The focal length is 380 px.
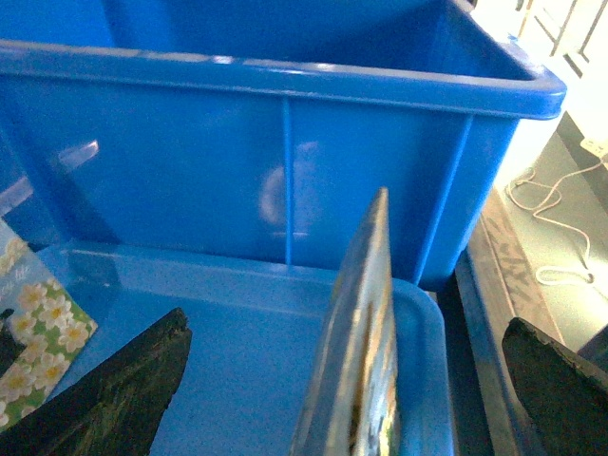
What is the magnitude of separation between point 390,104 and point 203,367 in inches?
8.03

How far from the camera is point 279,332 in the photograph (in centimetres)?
27.6

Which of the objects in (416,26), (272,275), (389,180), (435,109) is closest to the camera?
(435,109)

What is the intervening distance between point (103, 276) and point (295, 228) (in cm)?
16.7

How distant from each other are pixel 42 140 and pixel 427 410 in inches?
11.05

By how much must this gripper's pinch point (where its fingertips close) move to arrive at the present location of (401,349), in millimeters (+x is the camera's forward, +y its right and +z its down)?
(144, 49, 51)

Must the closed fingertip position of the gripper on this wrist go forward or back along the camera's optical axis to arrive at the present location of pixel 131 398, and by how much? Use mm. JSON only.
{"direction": "back", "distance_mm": 28}

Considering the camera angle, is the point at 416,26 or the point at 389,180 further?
the point at 416,26

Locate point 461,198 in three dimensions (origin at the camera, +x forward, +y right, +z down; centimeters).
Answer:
(23.1, 9.1, -2.3)

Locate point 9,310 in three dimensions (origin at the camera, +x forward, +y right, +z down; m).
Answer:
(0.222, -0.178, 0.045)

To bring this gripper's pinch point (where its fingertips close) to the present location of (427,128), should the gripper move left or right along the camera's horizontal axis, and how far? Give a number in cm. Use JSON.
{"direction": "right", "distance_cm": 5.2}

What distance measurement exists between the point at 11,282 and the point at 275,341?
0.544 feet

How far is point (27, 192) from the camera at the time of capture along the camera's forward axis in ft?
0.873

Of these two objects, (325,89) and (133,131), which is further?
(133,131)

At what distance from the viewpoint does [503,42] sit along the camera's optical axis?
0.250m

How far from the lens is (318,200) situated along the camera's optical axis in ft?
0.787

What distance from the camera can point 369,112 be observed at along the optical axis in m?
0.198

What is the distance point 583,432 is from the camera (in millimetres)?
74

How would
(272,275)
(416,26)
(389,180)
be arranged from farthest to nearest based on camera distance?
(416,26)
(272,275)
(389,180)

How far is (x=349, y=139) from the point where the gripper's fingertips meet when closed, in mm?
131

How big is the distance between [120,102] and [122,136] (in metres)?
0.023

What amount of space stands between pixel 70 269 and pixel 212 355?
144mm

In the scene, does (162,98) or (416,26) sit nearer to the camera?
(162,98)

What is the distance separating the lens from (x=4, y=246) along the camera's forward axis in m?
0.220

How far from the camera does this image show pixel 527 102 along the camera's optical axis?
184 mm

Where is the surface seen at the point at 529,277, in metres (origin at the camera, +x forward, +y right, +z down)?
(0.299, 0.172, 0.034)

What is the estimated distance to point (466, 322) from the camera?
0.272m
